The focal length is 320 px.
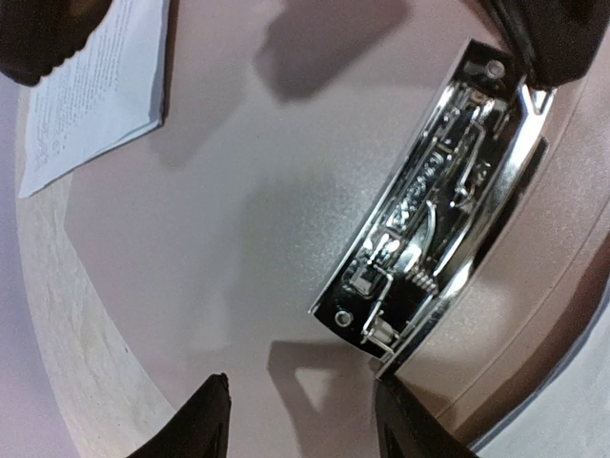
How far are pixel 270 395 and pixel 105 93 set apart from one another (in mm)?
204

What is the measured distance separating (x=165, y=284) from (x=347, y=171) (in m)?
0.105

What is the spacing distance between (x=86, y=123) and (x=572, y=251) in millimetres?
271

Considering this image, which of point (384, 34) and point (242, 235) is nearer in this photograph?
point (384, 34)

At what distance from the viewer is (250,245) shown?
12.1 centimetres

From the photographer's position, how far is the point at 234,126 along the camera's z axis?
12.2 centimetres

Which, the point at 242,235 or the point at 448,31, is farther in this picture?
the point at 242,235

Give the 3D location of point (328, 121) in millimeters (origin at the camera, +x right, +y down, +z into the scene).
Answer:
(8, -34, 103)

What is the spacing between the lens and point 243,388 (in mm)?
127

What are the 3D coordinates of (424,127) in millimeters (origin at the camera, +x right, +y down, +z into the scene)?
(36, -28, 87)

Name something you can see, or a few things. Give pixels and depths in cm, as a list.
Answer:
- folder [239, 191]: 12.2 cm

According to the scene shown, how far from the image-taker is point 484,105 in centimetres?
7.8

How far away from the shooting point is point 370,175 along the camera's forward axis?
9.7 cm

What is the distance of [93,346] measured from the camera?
0.202 m

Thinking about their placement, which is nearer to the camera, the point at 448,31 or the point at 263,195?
the point at 448,31

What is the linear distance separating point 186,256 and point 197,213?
0.069ft

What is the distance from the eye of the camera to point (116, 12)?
17.4cm

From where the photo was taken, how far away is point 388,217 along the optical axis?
0.308 feet
